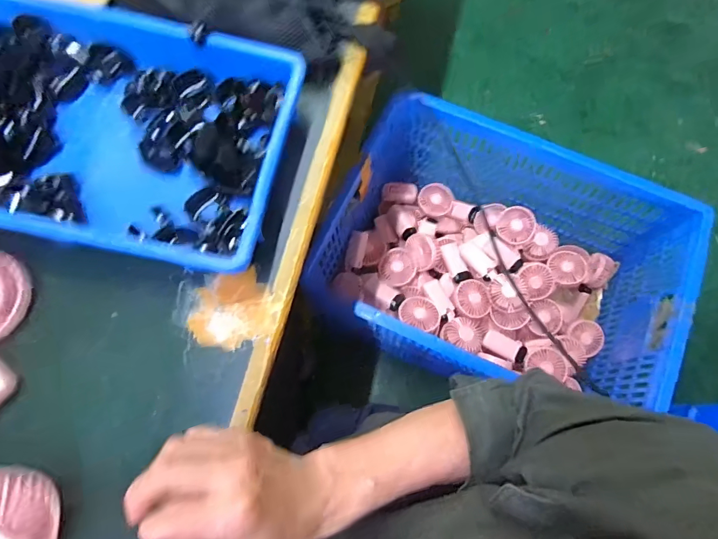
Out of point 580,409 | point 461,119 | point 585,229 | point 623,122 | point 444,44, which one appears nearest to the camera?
point 580,409

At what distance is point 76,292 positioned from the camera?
44.0cm

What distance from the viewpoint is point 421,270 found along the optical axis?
38.98 inches

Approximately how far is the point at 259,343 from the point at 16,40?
16.10 inches

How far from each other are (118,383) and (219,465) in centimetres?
22.7

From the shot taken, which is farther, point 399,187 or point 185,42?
point 399,187

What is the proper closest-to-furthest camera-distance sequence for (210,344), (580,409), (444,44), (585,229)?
(580,409), (210,344), (585,229), (444,44)

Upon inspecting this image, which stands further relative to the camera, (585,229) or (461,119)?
(585,229)

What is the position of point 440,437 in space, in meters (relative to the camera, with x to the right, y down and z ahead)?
(0.068, 0.139, 0.350)

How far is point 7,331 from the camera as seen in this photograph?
1.418 ft

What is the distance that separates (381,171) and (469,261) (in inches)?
12.65

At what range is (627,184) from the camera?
2.764ft

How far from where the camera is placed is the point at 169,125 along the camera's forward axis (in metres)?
0.477

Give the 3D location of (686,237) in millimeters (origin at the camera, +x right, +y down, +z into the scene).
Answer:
(643, -63, 805)

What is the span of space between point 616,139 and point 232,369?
1.425m

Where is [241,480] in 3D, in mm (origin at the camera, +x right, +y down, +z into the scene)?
(-72, 130, 266)

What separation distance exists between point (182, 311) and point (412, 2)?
5.382ft

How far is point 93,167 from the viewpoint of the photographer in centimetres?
47.2

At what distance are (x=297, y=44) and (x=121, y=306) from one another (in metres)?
0.336

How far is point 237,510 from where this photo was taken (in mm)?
258

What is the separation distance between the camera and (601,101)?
4.398 feet

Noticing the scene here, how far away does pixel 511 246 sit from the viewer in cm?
100.2

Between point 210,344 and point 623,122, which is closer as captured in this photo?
point 210,344
